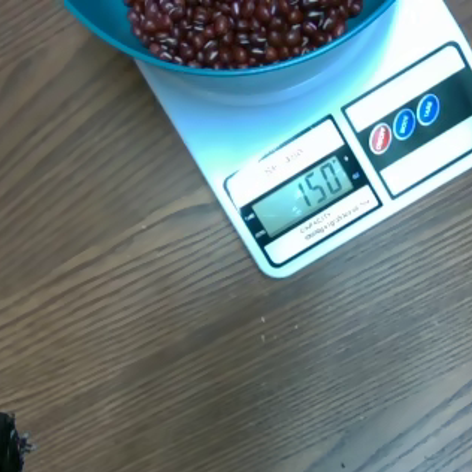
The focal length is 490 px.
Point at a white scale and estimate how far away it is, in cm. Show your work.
Position in the image: (323, 148)
Endpoints: (205, 175), (456, 26)
Size in the image = √((456 − 205)² + (175 − 26)²) = 292 px
Actual size ≈ 15.1 cm
Depth = focal length × actual size ÷ size in the image = 490 × 15.1 ÷ 292 = 25.3 cm
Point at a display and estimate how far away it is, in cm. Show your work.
Position in the image: (309, 193)
Endpoints: (260, 222), (344, 172)
Size in the image = √((344 − 260)² + (222 − 172)²) = 98 px
Actual size ≈ 5.2 cm
Depth = focal length × actual size ÷ size in the image = 490 × 5.2 ÷ 98 = 26.0 cm
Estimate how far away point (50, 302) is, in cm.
28.9
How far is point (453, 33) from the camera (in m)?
0.248
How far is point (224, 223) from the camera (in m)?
0.280
